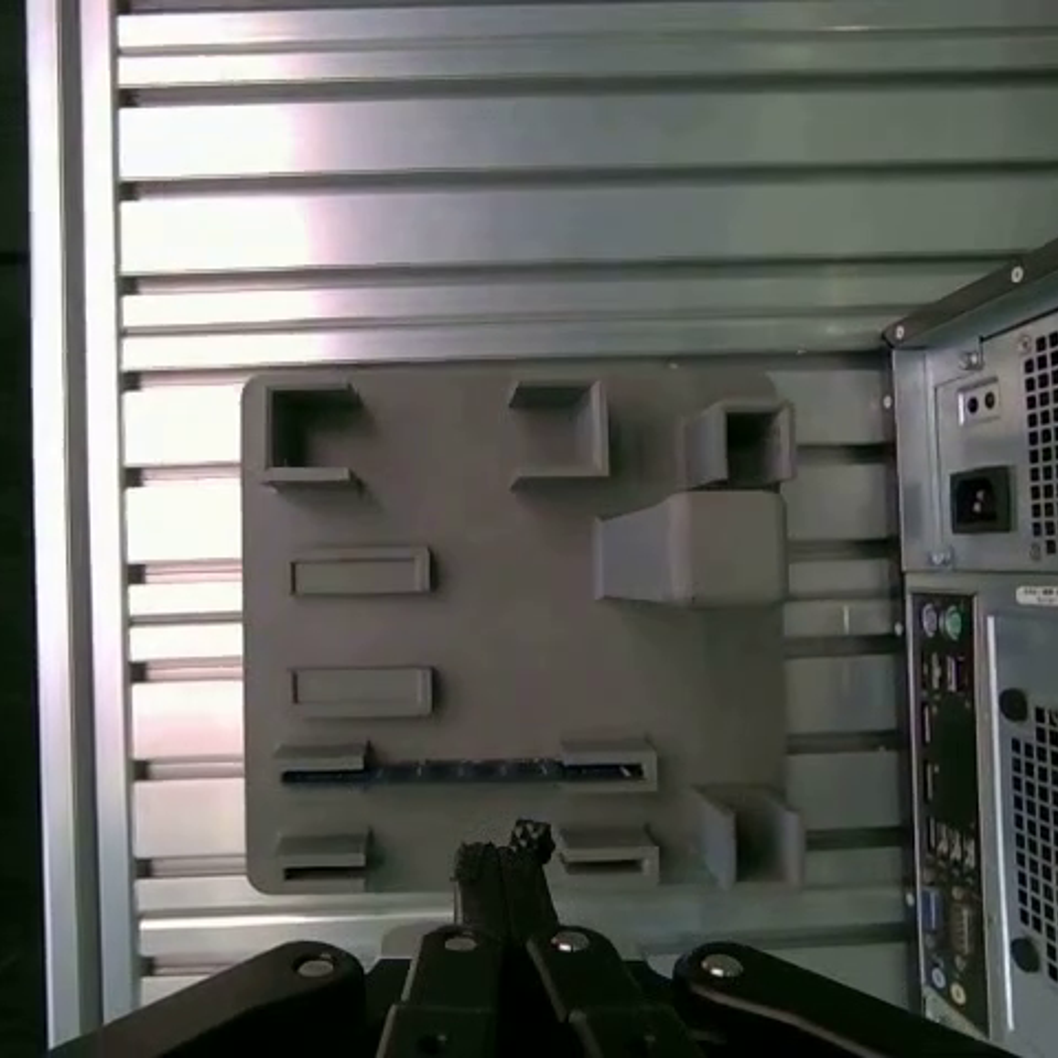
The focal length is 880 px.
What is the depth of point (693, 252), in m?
0.363
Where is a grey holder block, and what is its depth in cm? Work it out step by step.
Location: (702, 549)
Edges: (689, 494), (689, 605)
Size in the image = 605 − 494 = 111 px
Actual size ≈ 2.7 cm
Depth = focal length × actual size / size in the image = 880 × 2.7 / 111 = 21.4 cm
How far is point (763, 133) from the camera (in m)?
0.366
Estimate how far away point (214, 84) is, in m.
0.365
